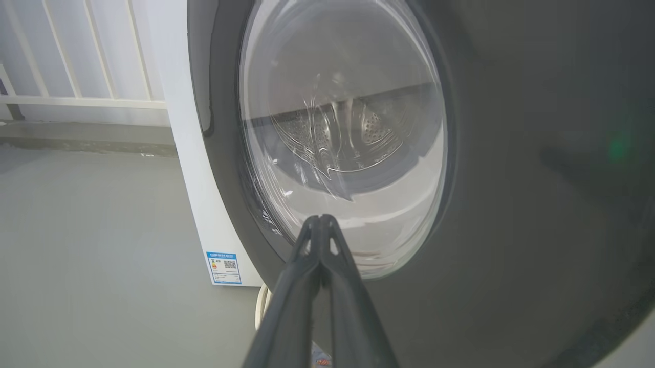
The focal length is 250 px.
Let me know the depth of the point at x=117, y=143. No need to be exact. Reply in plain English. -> 44 inches, roughly.
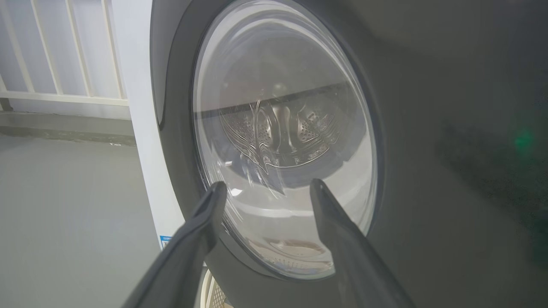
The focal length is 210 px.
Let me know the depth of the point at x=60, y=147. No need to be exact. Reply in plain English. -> 41 inches, roughly.
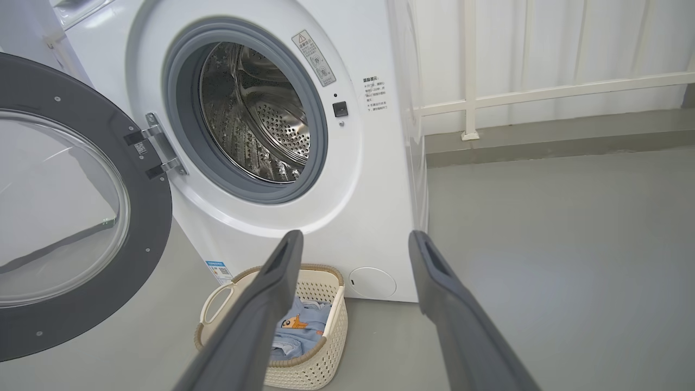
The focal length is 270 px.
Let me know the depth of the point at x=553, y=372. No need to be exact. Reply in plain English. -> 17 inches, roughly.
